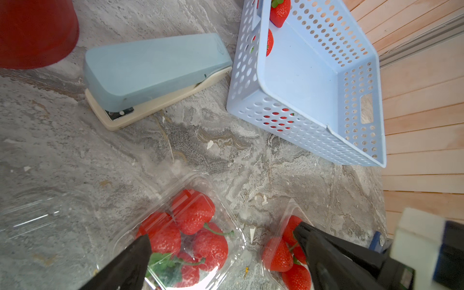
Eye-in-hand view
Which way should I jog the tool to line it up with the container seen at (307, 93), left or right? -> right
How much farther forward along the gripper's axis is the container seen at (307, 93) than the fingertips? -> 286mm
